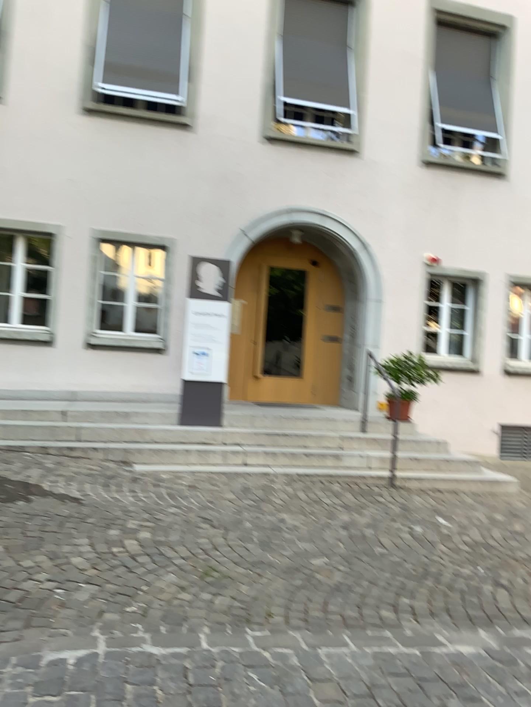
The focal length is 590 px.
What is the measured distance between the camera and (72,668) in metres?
2.39

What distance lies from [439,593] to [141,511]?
2.26 meters

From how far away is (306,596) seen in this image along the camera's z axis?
10.9 feet

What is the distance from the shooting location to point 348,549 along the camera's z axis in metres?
4.10

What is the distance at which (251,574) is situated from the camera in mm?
3555

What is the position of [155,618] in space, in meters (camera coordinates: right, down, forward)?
(-0.54, 1.35, 2.91)

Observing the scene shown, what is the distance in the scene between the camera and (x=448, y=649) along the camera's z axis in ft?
9.25

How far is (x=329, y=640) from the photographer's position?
2.81 meters

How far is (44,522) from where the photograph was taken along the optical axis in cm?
406

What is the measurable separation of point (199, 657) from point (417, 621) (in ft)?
4.04

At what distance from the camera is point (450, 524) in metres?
4.80

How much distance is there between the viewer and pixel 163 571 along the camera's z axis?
3484mm

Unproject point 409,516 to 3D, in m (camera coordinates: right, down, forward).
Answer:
(1.21, 1.43, 4.91)

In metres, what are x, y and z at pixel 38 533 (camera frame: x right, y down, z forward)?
(-1.48, 1.23, 3.85)
